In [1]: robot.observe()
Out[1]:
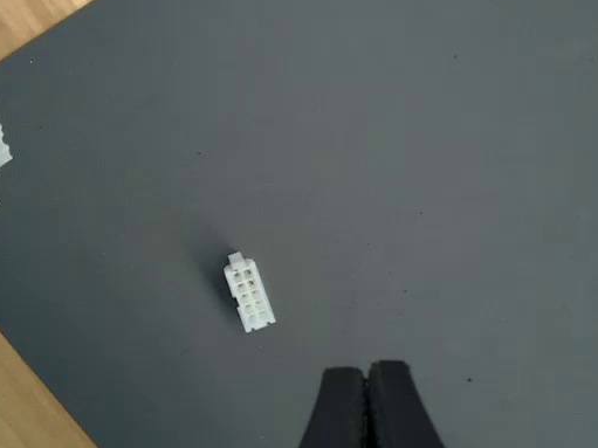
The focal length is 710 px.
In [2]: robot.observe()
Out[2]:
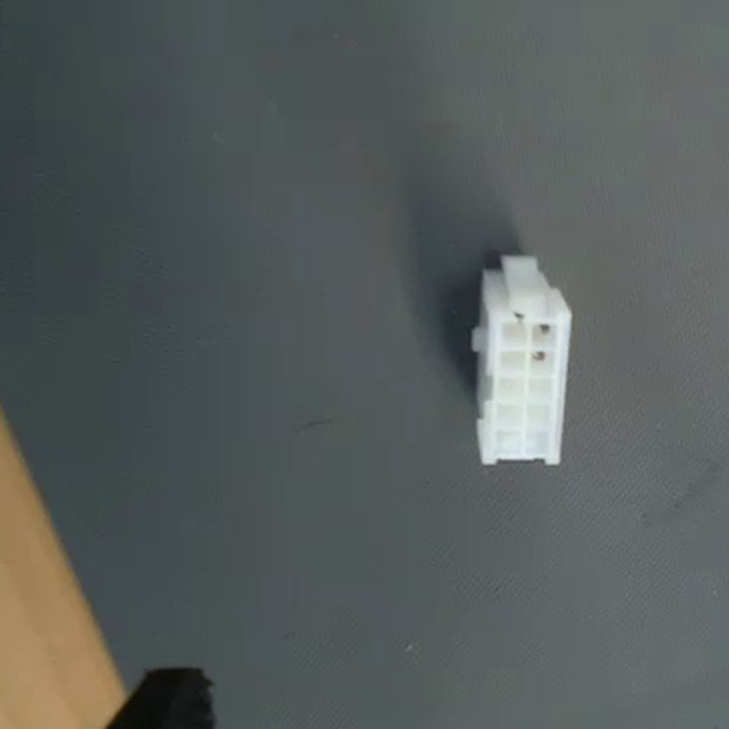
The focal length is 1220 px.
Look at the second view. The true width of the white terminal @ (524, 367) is 1.3 cm.
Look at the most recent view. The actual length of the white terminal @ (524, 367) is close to 3.2 cm.
